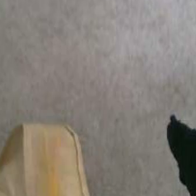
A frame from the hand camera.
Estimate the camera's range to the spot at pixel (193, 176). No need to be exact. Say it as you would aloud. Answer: One hundred eighteen millimetres.
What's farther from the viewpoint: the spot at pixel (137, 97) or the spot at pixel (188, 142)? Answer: The spot at pixel (137, 97).
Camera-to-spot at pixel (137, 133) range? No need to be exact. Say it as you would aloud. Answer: Three hundred seventy millimetres.
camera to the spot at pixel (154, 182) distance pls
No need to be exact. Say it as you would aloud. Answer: Three hundred forty-five millimetres.
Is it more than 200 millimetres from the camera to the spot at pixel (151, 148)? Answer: Yes.
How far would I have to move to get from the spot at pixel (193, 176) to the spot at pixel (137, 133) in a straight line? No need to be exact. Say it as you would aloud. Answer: Two hundred fifty-two millimetres.
